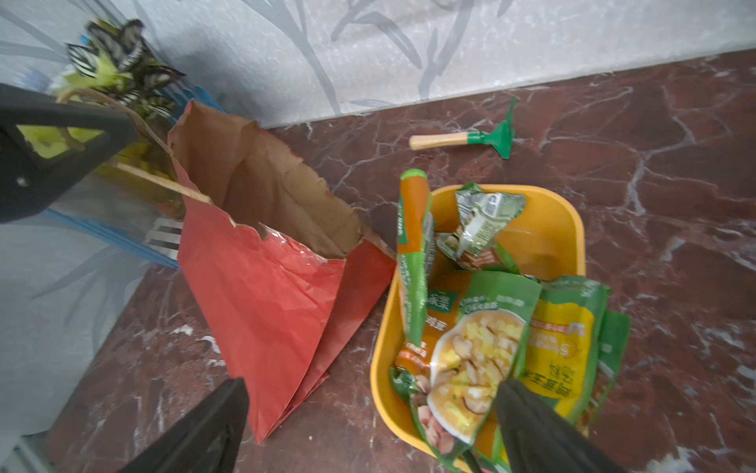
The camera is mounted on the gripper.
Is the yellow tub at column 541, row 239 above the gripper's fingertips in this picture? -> Yes.
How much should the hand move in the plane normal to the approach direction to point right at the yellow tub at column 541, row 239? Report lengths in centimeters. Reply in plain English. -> The alignment correction needed for the yellow tub at column 541, row 239 in gripper coordinates is 19.4 cm right and 4.7 cm down.
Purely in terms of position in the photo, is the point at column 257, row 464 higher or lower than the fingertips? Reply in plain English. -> The point at column 257, row 464 is lower in the photo.
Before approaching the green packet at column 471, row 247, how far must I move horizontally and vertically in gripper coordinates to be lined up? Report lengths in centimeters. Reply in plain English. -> The sideways and vertical offset from the gripper's axis to the green packet at column 471, row 247 is 9.9 cm right and 3.7 cm down.
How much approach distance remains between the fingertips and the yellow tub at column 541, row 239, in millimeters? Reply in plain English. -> In the pointing direction, the distance still to close between the jaws and the yellow tub at column 541, row 239 is 208 mm.
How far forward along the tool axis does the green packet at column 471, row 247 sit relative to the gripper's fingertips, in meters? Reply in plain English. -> The approach-axis offset between the TCP and the green packet at column 471, row 247 is 0.170 m.
